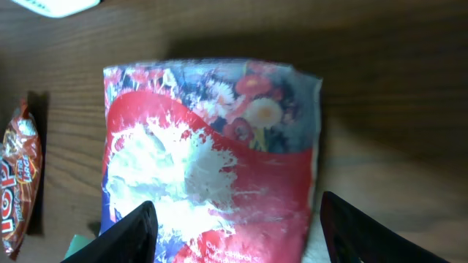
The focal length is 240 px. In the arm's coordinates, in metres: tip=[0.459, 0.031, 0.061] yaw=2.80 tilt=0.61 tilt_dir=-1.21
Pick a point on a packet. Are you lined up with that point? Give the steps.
Packet: at (22, 153)
Where the gripper would land, going straight down: (248, 204)
Gap right in the picture ≈ -0.286 m
Gap up in the picture ≈ 0.012 m
Picture right, in the arm's axes = (cos(yaw), sin(yaw)) = (cos(2.80), sin(2.80)) = (-0.942, 0.335)
Picture up, in the arm's axes = (-sin(yaw), cos(yaw)) = (-0.335, -0.942)
Move = gap right × picture right + gap up × picture up = -0.286 × (-0.942, 0.335) + 0.012 × (-0.335, -0.942) = (0.265, -0.107) m
Goal = tip + move = (0.459, 0.031) + (0.265, -0.107) = (0.724, -0.076) m
Length of the move = √(0.265² + (-0.107)²) = 0.286 m
Lined up (within 0.02 m)? 0.286 ≥ 0.02, so no
